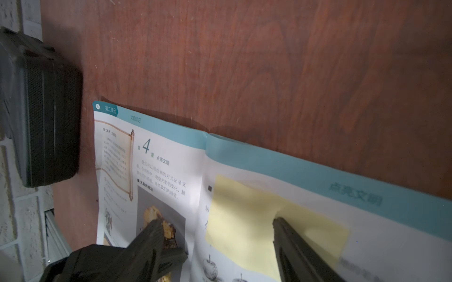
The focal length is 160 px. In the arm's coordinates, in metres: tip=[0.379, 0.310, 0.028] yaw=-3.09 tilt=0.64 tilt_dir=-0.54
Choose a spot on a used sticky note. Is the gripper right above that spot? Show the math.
Used sticky note: pixel (244, 214)
Spot straight below the gripper: (236, 212)
Error right in the picture ≈ 0.006 m
Error up in the picture ≈ 0.000 m
Picture right, in the arm's axes = (cos(yaw), sin(yaw)) = (cos(-3.09), sin(-3.09)) = (-0.999, -0.052)
Picture up, in the arm's axes = (-sin(yaw), cos(yaw)) = (0.052, -0.999)
Move = error right × picture right + error up × picture up = 0.006 × (-0.999, -0.052) + 0.000 × (0.052, -0.999) = (-0.006, 0.000) m
Target = tip + move = (0.379, 0.310) + (-0.006, 0.000) = (0.373, 0.310) m
Distance to move = √((-0.006)² + 0.000²) = 0.006 m
Lined up (within 0.02 m)? 0.006 < 0.02, so yes
